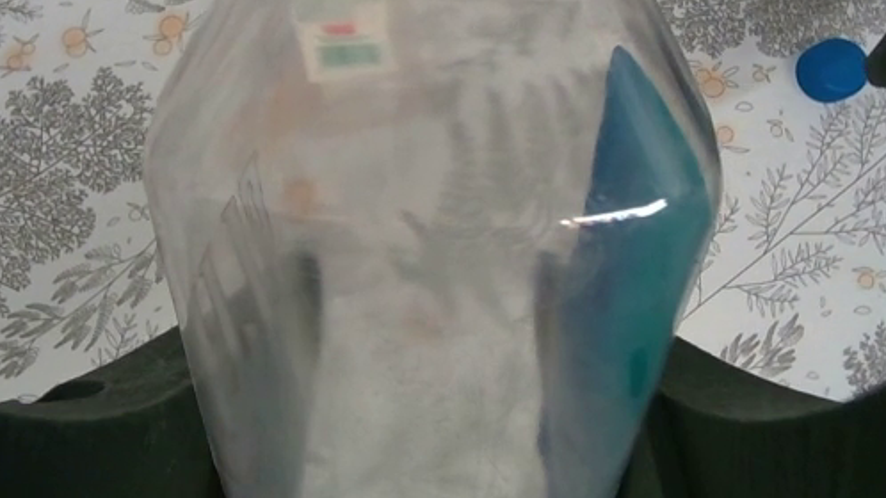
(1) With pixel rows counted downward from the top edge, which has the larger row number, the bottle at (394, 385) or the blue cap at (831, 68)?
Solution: the bottle
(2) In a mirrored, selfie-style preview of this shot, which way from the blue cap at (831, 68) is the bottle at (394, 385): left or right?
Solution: right
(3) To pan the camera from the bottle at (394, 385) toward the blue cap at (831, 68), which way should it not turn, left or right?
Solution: left
